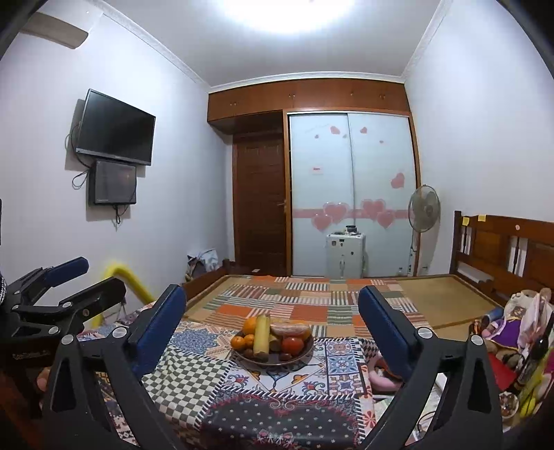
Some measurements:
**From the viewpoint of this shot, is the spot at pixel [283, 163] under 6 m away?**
yes

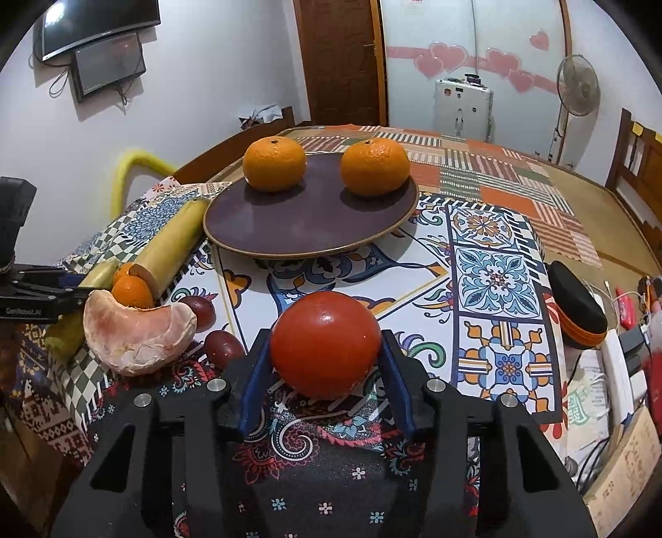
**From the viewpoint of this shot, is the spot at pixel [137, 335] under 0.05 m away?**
no

